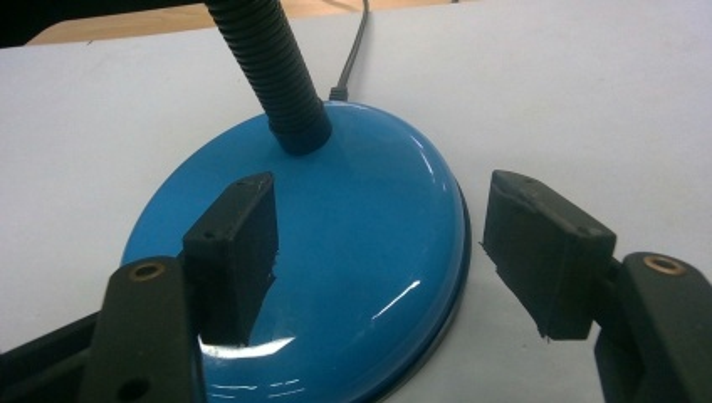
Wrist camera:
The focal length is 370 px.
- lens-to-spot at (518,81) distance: 19 cm
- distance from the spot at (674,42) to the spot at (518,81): 8 cm
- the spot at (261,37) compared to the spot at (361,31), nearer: The spot at (261,37)
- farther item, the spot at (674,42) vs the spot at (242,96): The spot at (242,96)
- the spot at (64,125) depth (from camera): 28 cm
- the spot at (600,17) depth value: 21 cm
